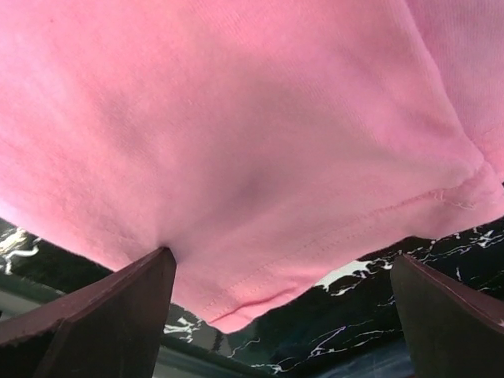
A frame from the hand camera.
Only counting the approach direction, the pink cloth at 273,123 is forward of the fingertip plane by 1.1 centimetres.
